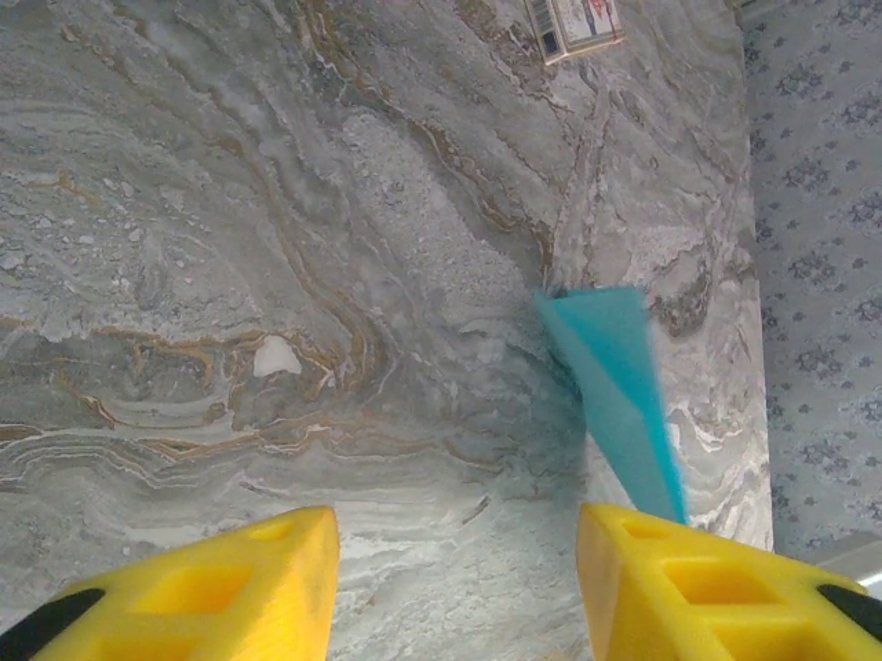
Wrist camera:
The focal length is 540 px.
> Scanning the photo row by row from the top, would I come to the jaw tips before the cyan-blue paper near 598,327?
No.
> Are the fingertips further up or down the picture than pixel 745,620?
The fingertips are further up in the picture.
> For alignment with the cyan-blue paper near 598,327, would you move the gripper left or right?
Right.
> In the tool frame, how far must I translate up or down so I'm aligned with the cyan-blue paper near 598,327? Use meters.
Move 0.071 m down.
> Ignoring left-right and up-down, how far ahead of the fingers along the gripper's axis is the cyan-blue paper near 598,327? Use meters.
About 0.237 m along the axis.
